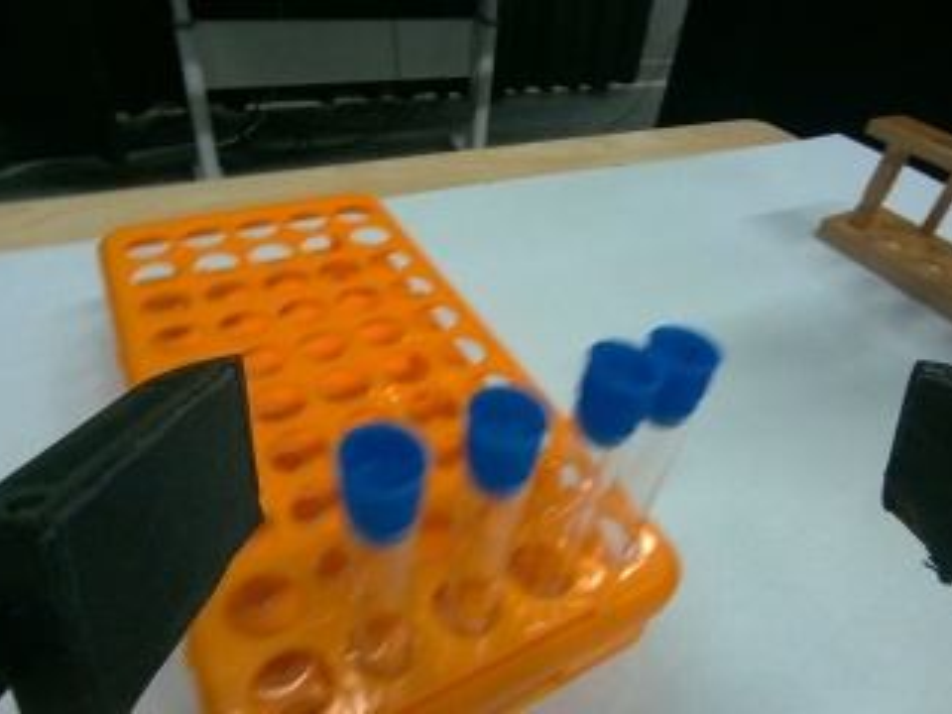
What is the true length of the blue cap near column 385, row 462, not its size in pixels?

Approximately 2.0 cm

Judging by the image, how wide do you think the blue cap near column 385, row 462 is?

Approximately 1.3 cm

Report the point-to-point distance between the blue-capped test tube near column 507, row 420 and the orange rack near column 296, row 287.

Approximately 17.2 cm

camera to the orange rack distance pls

Approximately 26.4 cm

